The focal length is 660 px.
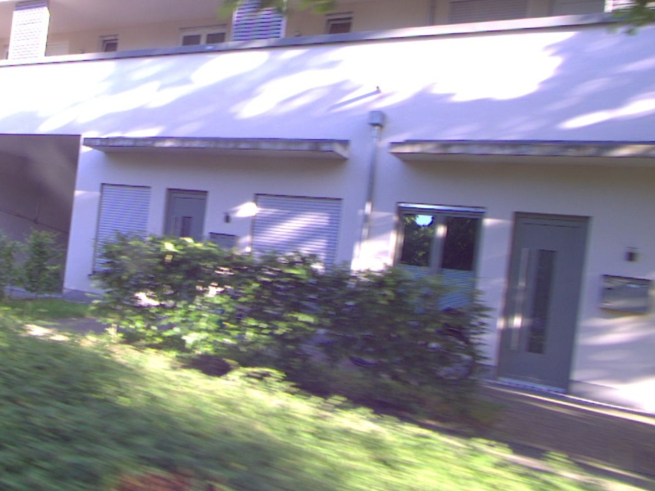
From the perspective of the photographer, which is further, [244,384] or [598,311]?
[598,311]

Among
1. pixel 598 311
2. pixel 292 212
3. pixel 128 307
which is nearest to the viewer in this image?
pixel 128 307

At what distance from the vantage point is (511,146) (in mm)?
9904

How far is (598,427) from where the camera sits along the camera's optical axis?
784 centimetres

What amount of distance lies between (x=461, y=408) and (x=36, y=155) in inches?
600

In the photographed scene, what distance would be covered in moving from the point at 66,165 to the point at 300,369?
14.2 meters

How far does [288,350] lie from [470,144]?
15.9 feet

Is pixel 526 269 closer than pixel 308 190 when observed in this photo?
Yes

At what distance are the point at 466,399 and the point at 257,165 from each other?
658cm

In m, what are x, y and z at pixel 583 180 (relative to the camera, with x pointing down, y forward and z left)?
(-0.87, 10.22, -3.58)

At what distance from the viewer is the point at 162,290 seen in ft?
27.5

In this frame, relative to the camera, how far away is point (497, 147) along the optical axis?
1000 centimetres

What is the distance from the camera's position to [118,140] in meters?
12.7

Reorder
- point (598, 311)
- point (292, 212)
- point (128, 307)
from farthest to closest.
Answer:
point (292, 212) > point (598, 311) > point (128, 307)

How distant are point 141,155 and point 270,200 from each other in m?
3.15

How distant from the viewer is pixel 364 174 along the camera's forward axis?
1144 cm

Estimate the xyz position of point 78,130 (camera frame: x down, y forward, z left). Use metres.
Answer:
(-2.47, 14.03, 5.54)

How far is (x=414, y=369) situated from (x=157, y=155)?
7974 mm

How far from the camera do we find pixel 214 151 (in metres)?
12.3

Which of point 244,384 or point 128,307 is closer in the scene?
point 244,384

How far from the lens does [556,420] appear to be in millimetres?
7933

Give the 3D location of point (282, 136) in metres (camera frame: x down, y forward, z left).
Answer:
(-1.90, 12.08, 0.85)

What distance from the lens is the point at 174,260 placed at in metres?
8.22
